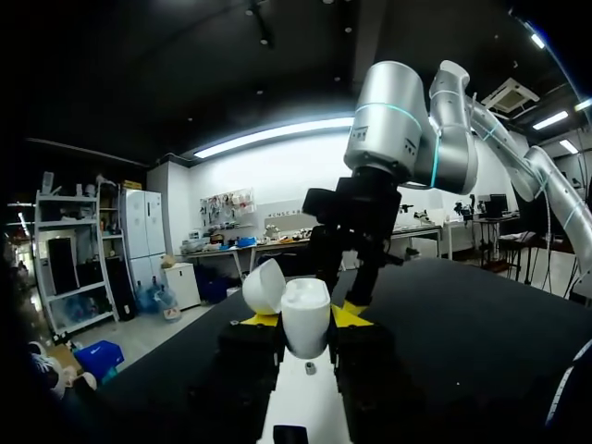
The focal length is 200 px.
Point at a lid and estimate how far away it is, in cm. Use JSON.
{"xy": [264, 284], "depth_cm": 9.7}
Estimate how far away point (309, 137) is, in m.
3.184
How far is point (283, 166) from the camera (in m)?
3.216
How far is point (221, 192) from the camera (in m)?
3.324
